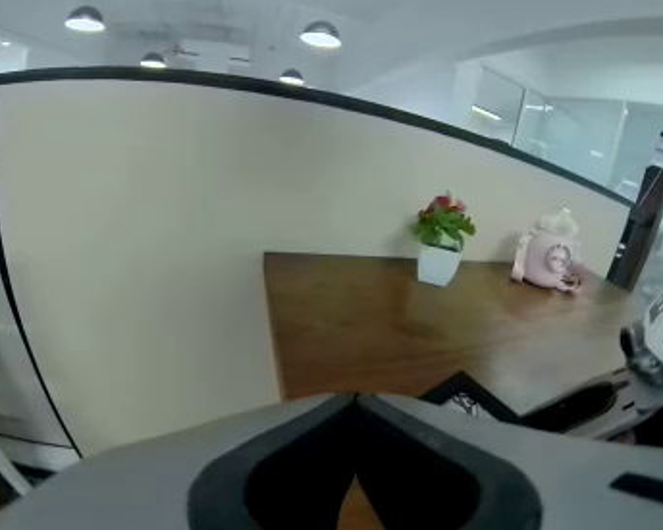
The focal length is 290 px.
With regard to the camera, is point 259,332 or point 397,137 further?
point 259,332

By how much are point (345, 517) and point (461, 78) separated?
3.906m

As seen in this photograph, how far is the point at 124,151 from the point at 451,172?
57.2 centimetres

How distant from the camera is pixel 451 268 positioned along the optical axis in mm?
454

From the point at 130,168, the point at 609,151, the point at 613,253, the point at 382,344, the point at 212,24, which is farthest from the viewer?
the point at 212,24

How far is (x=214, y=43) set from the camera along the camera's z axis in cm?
436.5

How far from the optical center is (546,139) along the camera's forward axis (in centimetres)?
335.8

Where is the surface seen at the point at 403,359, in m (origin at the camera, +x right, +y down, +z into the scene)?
(0.075, 0.100, 0.292)

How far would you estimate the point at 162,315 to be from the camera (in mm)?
489

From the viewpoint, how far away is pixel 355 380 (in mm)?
256

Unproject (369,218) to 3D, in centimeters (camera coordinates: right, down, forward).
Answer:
(6.8, -8.5, 51.8)

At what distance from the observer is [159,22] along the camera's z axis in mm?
3590

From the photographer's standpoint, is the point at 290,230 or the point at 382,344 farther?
the point at 290,230

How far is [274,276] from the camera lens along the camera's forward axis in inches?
16.50

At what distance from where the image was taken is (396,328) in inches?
13.47

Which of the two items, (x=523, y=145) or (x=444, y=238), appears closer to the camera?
(x=444, y=238)

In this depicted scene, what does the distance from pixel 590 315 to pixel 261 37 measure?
5903 mm

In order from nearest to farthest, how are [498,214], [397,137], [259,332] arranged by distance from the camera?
1. [397,137]
2. [259,332]
3. [498,214]

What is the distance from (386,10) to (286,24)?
1.678 meters

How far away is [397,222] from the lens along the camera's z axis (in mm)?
538

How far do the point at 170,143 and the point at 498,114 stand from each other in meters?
4.380

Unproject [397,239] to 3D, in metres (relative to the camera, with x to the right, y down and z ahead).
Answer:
(0.130, -0.049, 0.554)

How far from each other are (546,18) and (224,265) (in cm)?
284.2
